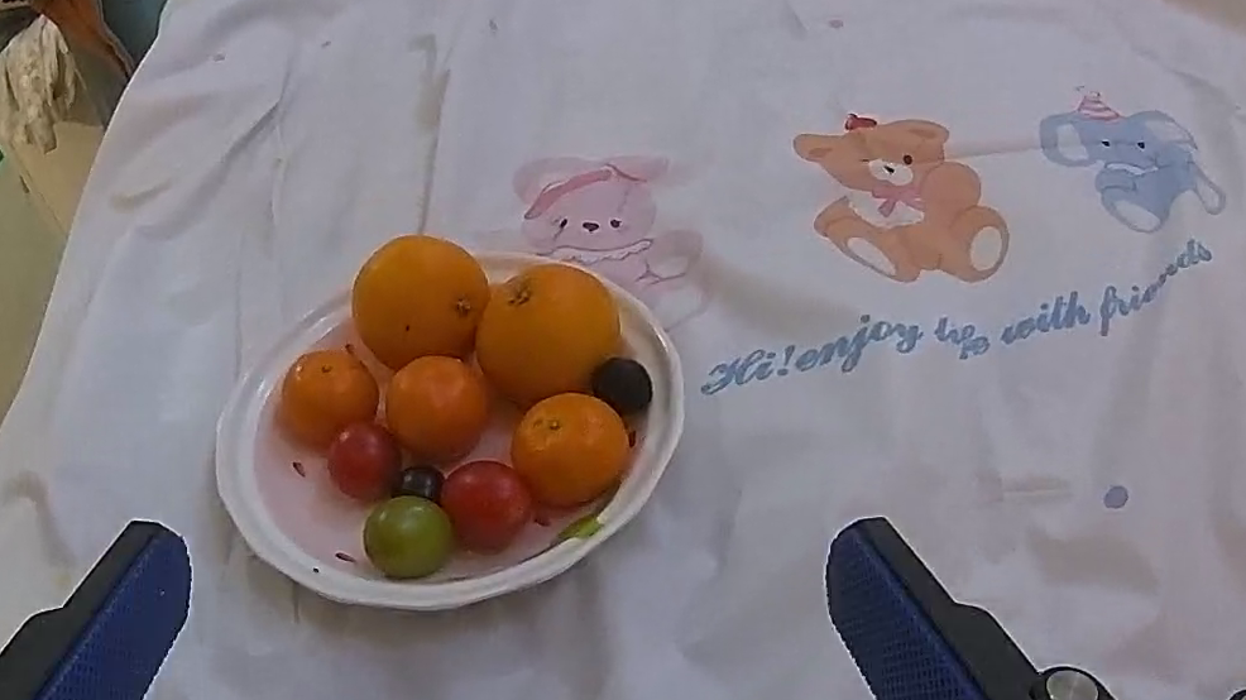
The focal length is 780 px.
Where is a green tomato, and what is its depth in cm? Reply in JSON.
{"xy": [408, 537], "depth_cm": 27.0}
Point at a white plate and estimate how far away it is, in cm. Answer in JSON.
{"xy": [260, 478], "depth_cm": 31.4}
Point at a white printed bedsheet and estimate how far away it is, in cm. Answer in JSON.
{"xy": [790, 604], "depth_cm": 23.8}
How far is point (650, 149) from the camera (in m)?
0.448
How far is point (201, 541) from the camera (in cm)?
30.0
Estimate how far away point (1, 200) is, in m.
1.918
